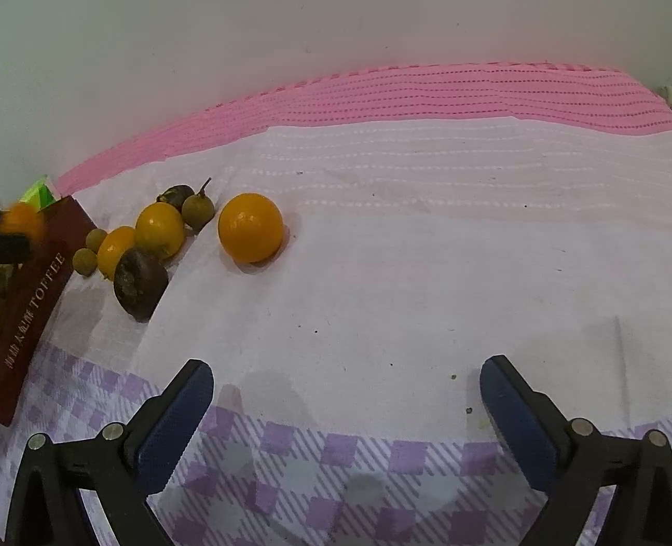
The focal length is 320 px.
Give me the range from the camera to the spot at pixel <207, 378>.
It's 10.6 centimeters away.

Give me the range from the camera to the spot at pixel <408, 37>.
It's 30.6 centimeters away.

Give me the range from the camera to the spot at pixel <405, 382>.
It's 11.6 centimeters away.

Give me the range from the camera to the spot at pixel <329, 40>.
It's 32.6 centimeters away.

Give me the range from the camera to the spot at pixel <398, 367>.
It's 12.1 centimeters away.

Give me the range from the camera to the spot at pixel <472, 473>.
It's 8.8 centimeters away.

